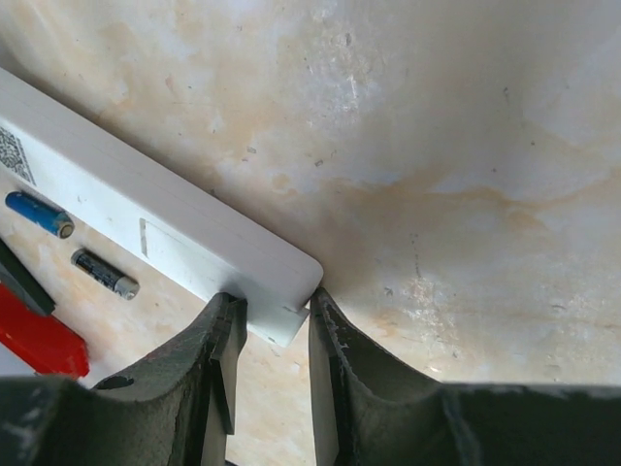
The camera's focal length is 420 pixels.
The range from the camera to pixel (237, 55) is 10.6 cm.
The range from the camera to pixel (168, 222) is 12.9 cm.
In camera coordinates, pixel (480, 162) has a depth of 9.5 cm.
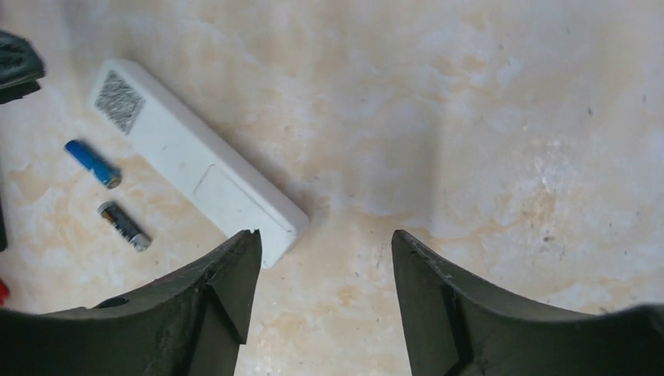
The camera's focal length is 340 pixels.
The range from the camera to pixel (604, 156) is 15.0 cm.
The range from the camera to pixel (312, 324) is 21.4 cm.
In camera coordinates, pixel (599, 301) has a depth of 16.3 cm.
